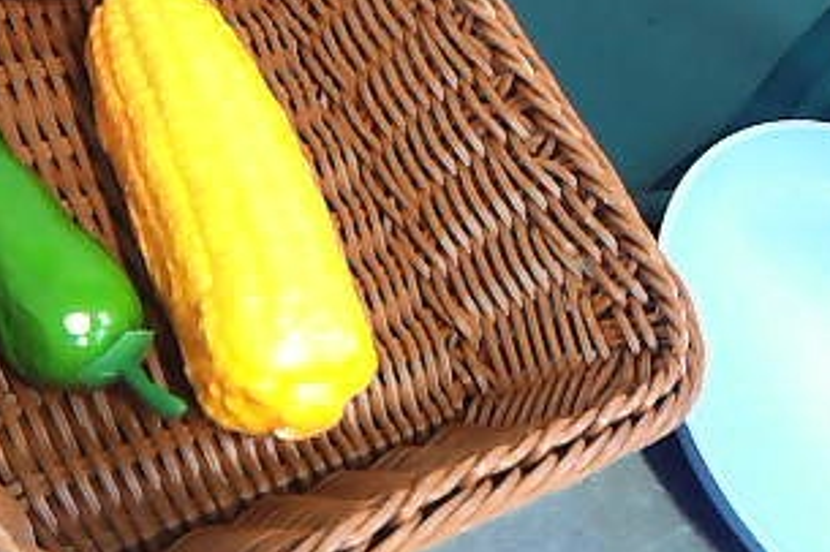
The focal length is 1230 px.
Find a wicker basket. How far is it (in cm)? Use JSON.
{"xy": [72, 518], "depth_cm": 28.6}
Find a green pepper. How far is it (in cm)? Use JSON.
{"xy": [34, 281], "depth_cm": 27.5}
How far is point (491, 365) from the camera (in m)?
0.348
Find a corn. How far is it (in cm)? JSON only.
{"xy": [235, 227], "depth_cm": 28.6}
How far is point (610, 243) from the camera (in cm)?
33.0
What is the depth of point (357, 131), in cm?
36.7
